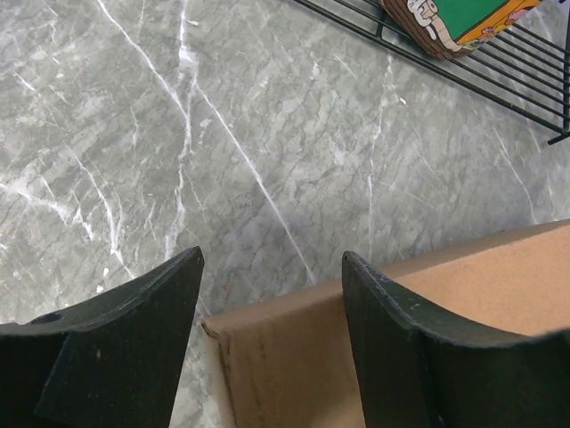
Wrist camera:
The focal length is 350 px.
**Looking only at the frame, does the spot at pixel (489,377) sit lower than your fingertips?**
yep

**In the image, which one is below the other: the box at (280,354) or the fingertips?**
the box at (280,354)

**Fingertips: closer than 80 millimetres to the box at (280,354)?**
yep

